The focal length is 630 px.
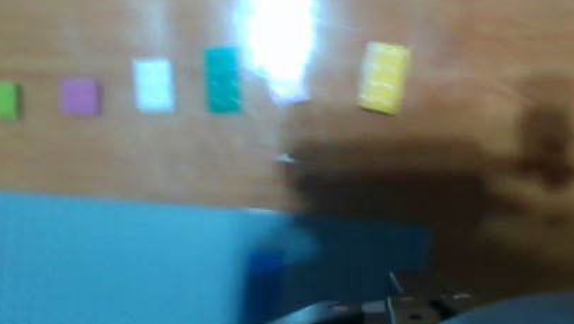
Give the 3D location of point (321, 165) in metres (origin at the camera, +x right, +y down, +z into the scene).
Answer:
(0.017, 0.002, 0.316)

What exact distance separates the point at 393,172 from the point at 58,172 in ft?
0.54

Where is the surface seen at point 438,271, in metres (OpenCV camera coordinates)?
(0.077, 0.055, 0.323)

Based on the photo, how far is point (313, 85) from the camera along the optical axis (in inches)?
12.24

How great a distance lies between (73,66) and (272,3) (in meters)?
0.10

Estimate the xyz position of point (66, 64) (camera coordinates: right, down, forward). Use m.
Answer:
(-0.106, -0.047, 0.310)

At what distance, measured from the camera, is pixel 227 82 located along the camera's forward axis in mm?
306

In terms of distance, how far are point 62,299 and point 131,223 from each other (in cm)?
5.1

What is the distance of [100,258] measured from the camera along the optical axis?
321 millimetres

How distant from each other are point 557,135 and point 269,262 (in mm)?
157

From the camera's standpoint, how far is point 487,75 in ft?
1.02

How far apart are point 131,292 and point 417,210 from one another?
0.488 feet

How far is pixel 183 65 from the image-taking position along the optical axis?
310 mm

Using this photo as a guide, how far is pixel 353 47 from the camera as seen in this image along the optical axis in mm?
309

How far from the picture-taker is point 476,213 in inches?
12.58

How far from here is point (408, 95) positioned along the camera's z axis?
31.2cm

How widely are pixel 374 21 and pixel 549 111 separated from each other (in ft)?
0.32

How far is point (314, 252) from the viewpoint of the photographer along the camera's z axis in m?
0.32
